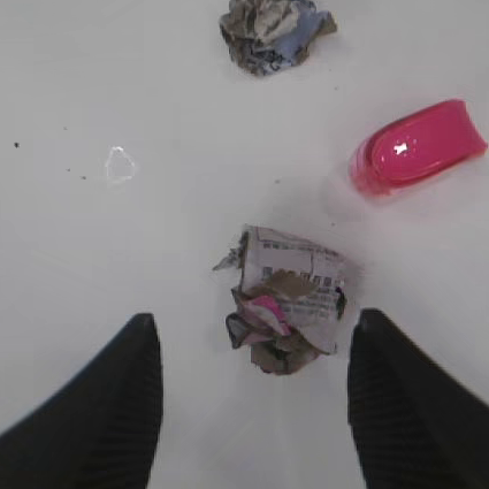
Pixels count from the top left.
Question: Which border of the frame, left or right, lies furthest from the pink sharpener at (432, 139)?
Answer: Left.

Question: Would you need to add to the pink sharpener at (432, 139)'s x-coordinate to reach the centre's x?
Answer: No.

